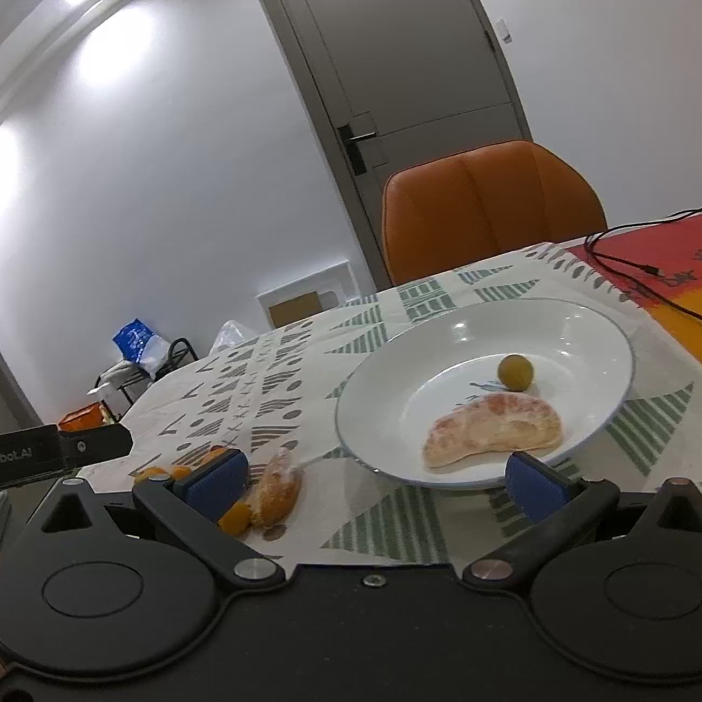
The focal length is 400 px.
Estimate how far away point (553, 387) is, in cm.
26.4
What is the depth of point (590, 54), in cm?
78.4
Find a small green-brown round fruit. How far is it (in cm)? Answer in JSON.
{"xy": [514, 371], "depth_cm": 27.2}
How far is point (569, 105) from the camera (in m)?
1.06
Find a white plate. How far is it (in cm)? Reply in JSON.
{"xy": [433, 369], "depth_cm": 33.3}
